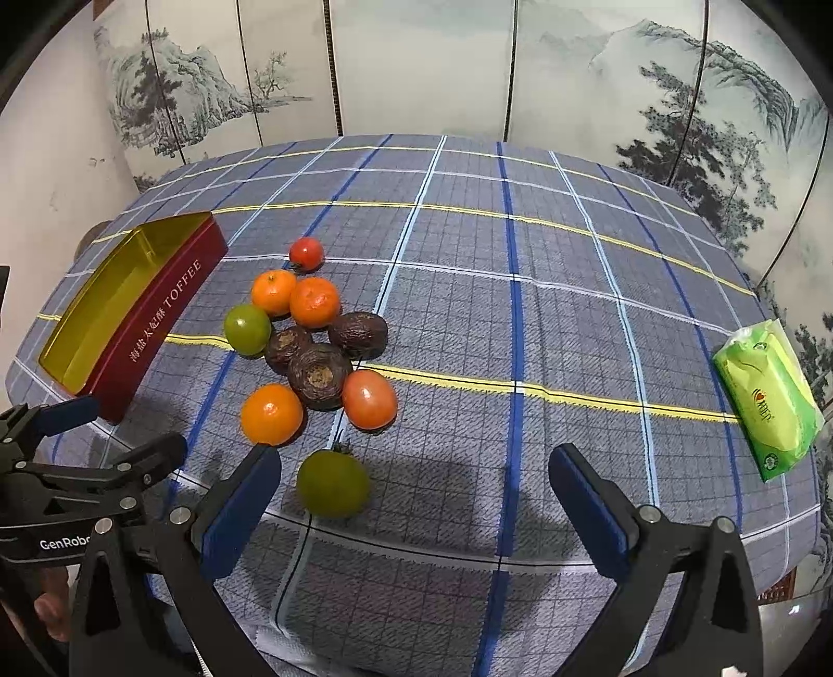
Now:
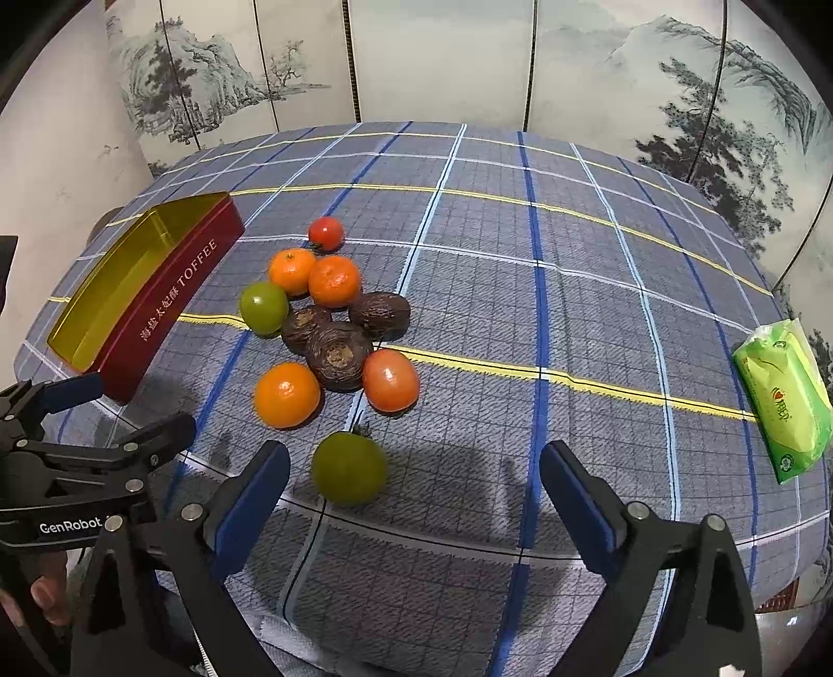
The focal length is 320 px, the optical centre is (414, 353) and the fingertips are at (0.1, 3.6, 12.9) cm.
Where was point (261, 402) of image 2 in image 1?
[247, 422]
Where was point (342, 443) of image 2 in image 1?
[325, 460]
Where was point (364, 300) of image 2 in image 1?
[343, 321]
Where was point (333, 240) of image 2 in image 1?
[313, 260]
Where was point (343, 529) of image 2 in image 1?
[329, 541]
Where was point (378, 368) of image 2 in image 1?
[356, 388]
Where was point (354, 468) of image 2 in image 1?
[339, 481]
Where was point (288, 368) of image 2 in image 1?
[272, 389]
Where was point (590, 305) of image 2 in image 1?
[566, 317]
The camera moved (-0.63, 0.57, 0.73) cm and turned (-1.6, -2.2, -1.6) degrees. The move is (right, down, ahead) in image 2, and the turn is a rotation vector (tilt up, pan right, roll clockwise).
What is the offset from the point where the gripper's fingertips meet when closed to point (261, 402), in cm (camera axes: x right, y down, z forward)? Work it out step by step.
Match in image 1: (247, 422)
Lens distortion: too large to triangulate
Estimated depth ≈ 15.8 cm
Right of the camera ≈ -8.3 cm
Down from the camera ≈ 2.6 cm
Offset = (right, down, depth) - fingertips = (-8.3, 2.6, 15.8) - (0.1, 3.6, 12.9) = (-8.4, -1.0, 2.9) cm
Between the fingers? no
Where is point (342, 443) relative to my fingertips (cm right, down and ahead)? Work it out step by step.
Match in image 1: (325, 460)
Lens distortion: small
Corrected for the turn = (325, 460) rotated by (1.6, 2.2, 1.6) degrees = (336, 447)
Shift in x = 336 - 342 = -6 px, too small to triangulate
Estimated depth ≈ 13.9 cm
Right of the camera ≈ -3.3 cm
Down from the camera ≈ 4.1 cm
Offset = (right, down, depth) - fingertips = (-3.3, 4.1, 13.9) - (0.1, 3.6, 12.9) = (-3.4, 0.5, 1.0) cm
Between the fingers? maybe
